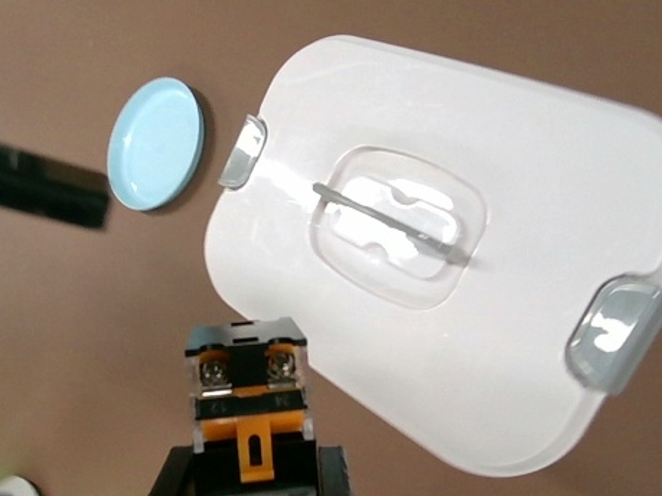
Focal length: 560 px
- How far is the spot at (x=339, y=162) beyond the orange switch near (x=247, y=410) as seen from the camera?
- About 29.6 cm
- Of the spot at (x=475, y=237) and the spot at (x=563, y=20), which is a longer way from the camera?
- The spot at (x=563, y=20)
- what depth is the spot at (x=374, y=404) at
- About 37.6 cm
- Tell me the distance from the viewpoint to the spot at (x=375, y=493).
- About 51.9 cm
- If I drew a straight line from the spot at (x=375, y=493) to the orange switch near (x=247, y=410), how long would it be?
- About 44.3 cm
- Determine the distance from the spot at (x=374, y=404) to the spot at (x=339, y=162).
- About 17.7 cm
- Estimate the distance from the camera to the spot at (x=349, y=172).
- About 41.6 cm
